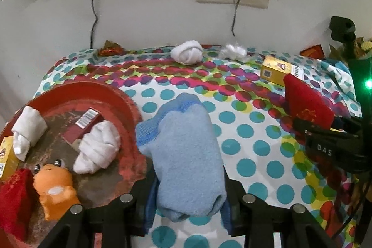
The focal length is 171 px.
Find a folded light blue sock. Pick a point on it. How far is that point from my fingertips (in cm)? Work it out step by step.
Where the fingertips would meet: at (187, 163), depth ~ 13.1 cm
Folded light blue sock: at (187, 150), depth ~ 9.4 cm
Forward = object depth - fingertip depth = 9.4 - 13.1 = -3.7 cm
Right of the fingertips ~ 0.0 cm
Down from the fingertips ~ -1.8 cm
Distance = sqrt(forward**2 + right**2 + down**2) = sqrt((-3.7)**2 + 0.0**2 + (-1.8)**2) = 4.1 cm
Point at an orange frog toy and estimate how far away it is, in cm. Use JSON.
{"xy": [53, 186], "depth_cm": 13.0}
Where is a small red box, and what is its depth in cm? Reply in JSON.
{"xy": [86, 125], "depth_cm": 19.5}
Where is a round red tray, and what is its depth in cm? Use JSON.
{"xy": [131, 108], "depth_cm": 20.0}
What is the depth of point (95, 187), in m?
0.168
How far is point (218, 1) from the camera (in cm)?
30.7
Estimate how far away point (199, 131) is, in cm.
9.8
